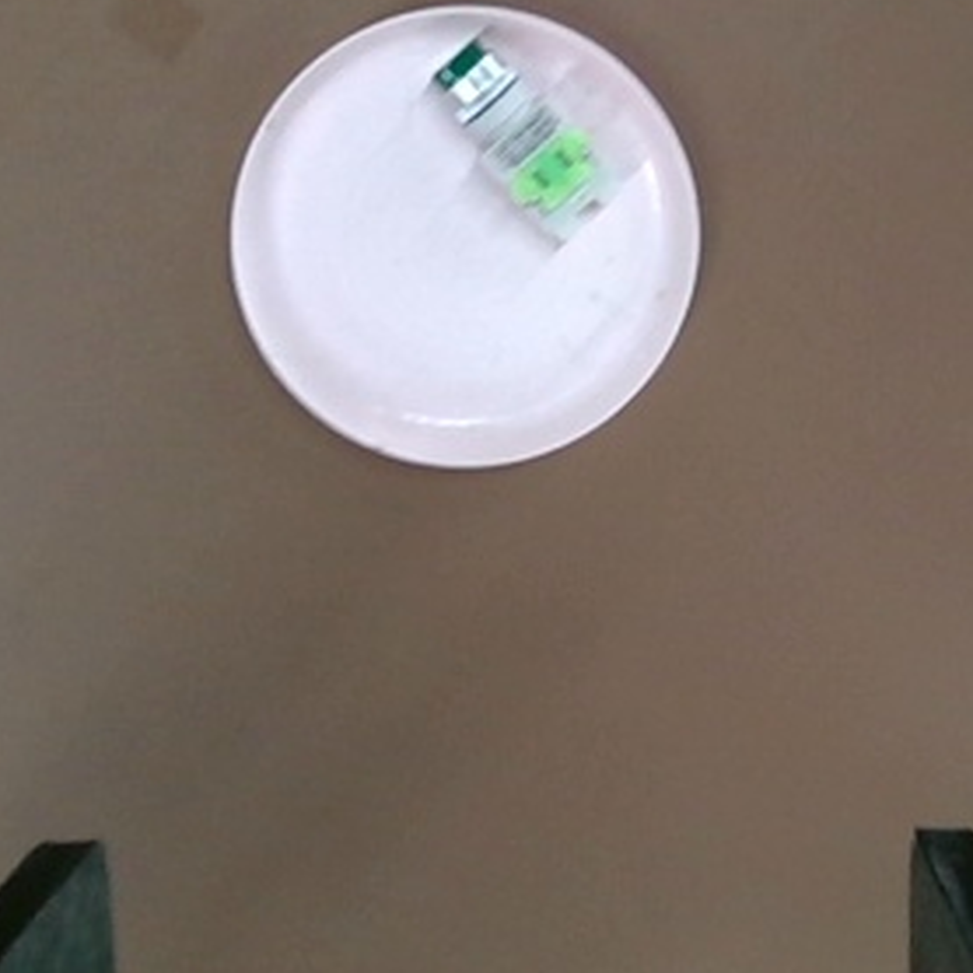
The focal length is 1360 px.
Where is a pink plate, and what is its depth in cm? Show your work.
Location: (351, 306)
Edges: (301, 72), (628, 399)
Size in pixels = √((628 − 301)² + (399 − 72)²) = 462 px
Real size ≈ 18.6 cm
Distance = focal length × real size / size in pixels = 1360 × 18.6 / 462 = 54.8 cm
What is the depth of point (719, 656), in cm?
61.6
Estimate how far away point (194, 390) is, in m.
0.55
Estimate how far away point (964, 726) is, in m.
0.64
